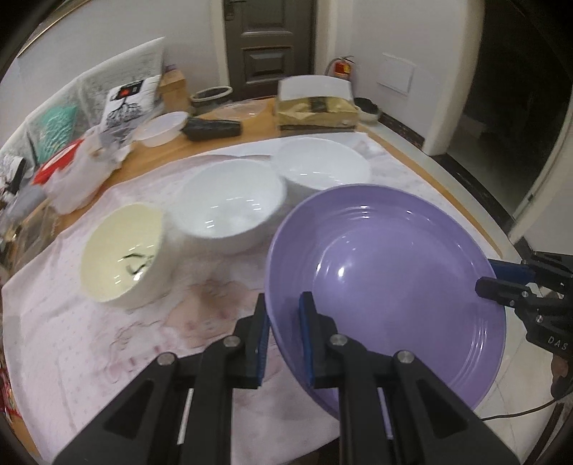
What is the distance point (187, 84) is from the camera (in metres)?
1.203

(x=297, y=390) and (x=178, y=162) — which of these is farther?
(x=178, y=162)

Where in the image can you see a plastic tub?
(161,129)

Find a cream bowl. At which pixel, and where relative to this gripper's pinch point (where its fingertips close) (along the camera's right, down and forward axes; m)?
(122, 250), offset (-0.205, -0.023, 0.089)

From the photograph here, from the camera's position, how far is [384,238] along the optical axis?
0.176 m

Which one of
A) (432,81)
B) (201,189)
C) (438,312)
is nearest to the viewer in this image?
(438,312)

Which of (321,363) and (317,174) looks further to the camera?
(317,174)

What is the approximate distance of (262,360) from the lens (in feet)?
0.252

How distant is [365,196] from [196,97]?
4.877ft

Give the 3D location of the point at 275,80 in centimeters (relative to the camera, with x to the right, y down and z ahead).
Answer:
(-9.6, -152.8, 166.3)

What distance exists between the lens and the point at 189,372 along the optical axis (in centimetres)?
6.5

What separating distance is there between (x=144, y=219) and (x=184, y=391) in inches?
8.23

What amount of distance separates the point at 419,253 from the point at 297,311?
0.124 metres

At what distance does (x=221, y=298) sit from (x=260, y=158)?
0.796 ft

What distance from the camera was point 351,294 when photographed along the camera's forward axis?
156 mm

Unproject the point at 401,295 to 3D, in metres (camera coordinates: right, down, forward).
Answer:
(0.093, 0.043, 0.155)

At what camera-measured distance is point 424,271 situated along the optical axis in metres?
0.163

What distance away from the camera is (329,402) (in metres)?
0.083

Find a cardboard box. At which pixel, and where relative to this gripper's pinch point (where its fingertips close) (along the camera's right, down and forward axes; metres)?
(317, 107), offset (0.059, -0.283, 0.219)

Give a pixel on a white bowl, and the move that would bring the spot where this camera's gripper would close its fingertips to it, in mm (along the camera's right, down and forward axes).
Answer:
(233,207), offset (-67, -78, 144)

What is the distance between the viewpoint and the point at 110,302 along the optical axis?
0.142 m
